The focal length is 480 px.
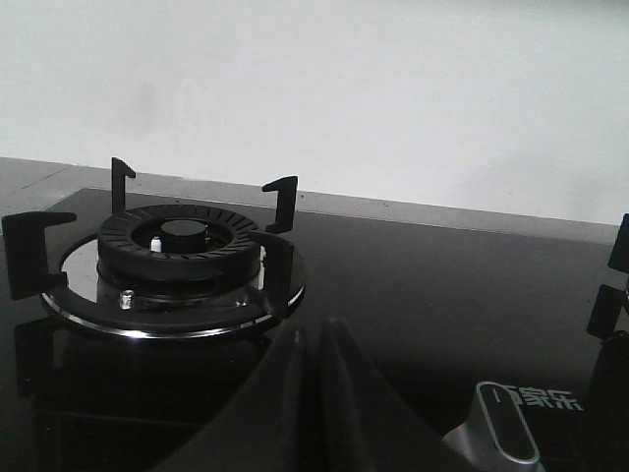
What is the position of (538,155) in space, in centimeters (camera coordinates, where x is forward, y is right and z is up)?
(58.7, 26.8, 7.3)

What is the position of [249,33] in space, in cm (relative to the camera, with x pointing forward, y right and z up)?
(53.6, -7.3, 20.1)

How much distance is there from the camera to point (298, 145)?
0.577 meters

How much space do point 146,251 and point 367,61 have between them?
0.356m

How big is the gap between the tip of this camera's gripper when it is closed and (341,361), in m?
0.026

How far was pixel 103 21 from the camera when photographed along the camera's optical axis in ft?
1.740

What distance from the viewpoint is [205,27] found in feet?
1.750

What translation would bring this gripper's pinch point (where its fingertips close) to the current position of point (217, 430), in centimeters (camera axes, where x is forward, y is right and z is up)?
(-4.6, -1.4, 0.2)

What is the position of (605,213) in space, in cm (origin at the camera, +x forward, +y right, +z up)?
(61.4, 36.5, 0.3)

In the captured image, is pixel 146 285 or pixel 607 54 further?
pixel 607 54

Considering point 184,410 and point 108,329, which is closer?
point 184,410

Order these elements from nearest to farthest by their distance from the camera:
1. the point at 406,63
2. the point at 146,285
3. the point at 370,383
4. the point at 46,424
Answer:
the point at 370,383 < the point at 46,424 < the point at 146,285 < the point at 406,63

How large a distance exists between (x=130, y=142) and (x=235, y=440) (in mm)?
563

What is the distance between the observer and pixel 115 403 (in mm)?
221

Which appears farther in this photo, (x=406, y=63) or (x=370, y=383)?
(x=406, y=63)

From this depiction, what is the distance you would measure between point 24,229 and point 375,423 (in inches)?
10.07

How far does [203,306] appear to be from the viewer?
0.290 metres

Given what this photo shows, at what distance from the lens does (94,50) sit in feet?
1.775

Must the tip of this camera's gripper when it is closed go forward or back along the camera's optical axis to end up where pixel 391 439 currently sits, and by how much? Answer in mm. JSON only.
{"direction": "back", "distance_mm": 48}

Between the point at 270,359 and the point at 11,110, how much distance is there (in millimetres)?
601

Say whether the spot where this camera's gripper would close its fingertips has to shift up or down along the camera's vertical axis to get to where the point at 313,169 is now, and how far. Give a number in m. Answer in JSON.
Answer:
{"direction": "up", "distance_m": 0.090}

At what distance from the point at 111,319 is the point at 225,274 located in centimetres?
6.9

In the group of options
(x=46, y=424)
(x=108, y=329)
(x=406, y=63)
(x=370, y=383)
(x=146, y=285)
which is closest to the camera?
(x=370, y=383)

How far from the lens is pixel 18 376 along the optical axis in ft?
0.761

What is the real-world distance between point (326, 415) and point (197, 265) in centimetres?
20.5

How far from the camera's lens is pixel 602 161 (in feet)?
1.943

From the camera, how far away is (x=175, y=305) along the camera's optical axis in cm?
28.8
